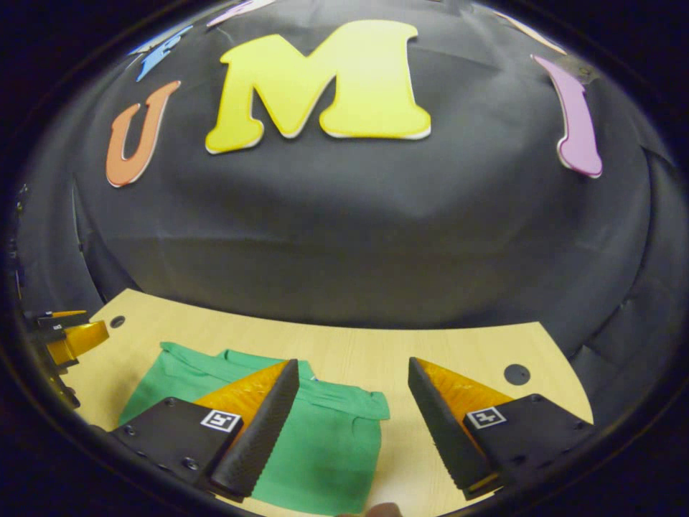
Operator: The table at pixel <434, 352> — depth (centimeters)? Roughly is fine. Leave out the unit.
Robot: 35
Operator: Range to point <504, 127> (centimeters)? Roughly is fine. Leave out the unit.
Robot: 22
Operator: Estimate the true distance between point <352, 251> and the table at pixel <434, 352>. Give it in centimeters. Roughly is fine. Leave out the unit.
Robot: 24
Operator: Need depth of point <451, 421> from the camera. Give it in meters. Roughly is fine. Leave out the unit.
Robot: 0.06
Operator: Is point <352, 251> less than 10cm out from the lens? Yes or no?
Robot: no
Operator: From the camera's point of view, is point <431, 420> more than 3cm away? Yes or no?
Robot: yes
